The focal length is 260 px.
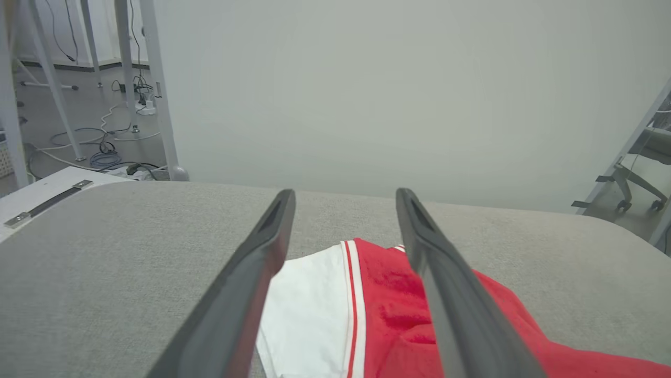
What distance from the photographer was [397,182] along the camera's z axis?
0.686 metres

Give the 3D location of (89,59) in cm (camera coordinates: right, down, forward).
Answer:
(-181.6, -89.3, 180.0)

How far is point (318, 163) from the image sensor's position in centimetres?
65.5

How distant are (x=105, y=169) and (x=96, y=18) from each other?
71.48 inches

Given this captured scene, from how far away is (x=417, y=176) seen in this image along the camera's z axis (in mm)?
679

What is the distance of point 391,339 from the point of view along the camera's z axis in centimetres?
22.3

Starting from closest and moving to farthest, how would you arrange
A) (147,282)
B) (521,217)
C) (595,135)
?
(147,282), (521,217), (595,135)

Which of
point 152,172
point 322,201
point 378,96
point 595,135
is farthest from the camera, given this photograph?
point 152,172

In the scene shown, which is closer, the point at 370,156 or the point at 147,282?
the point at 147,282

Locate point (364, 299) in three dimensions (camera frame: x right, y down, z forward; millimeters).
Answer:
(29, 118, 252)

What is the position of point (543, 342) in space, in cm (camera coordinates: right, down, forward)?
(17.5, 13.6, 20.3)

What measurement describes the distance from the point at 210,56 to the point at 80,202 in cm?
35.3

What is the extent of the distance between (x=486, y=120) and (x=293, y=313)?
60.4 centimetres

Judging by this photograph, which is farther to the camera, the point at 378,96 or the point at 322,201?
the point at 378,96

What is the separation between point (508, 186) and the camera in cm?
70.4

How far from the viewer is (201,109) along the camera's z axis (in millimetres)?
582

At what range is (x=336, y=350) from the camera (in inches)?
8.35

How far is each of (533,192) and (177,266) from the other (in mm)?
865

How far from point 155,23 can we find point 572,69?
34.93 inches

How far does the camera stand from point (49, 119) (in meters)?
1.308

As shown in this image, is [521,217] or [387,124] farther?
[387,124]

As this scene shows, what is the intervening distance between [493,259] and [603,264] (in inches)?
8.02

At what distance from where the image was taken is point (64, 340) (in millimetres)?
191
